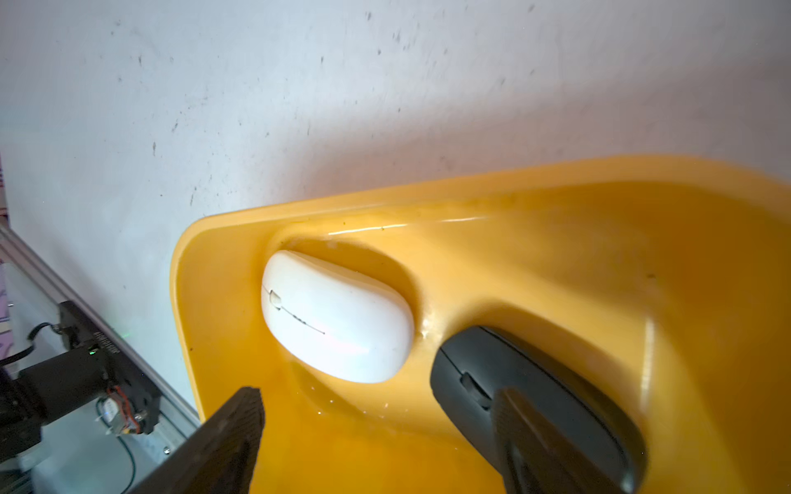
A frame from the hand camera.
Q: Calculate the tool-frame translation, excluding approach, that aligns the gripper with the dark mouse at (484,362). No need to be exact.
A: Move the gripper 5 centimetres to the right and 2 centimetres down.
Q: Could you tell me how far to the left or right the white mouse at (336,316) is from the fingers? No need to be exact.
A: It's 3 centimetres to the left.
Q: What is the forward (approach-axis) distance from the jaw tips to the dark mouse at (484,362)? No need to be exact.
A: 4 centimetres in the pointing direction.
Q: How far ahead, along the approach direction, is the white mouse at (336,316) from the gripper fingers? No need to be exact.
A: Approx. 6 centimetres.
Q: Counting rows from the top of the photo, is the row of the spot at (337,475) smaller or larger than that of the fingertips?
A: The row number is larger for the spot at (337,475).
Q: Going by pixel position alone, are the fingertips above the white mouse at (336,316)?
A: No.
